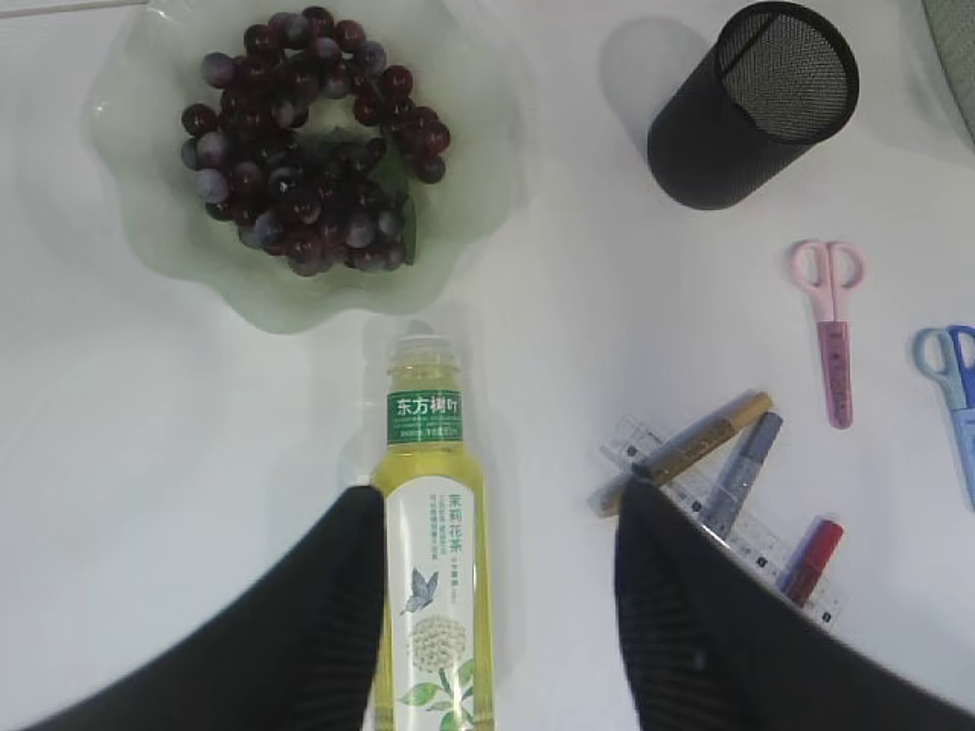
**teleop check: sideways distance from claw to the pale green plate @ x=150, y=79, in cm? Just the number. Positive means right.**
-18.4

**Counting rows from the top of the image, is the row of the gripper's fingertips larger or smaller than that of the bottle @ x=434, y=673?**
smaller

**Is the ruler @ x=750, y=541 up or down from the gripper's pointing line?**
down

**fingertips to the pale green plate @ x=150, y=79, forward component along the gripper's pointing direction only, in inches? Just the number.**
12.7

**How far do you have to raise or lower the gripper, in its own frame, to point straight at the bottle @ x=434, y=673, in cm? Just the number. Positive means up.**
-20.3

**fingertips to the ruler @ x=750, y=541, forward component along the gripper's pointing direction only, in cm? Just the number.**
27.7

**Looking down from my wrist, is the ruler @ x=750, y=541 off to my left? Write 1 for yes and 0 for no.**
0

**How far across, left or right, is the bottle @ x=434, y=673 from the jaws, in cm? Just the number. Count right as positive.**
-2.9

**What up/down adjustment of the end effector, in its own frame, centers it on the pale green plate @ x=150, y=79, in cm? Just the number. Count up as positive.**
5.8

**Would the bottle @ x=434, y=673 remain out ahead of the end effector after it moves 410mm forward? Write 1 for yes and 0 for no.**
0

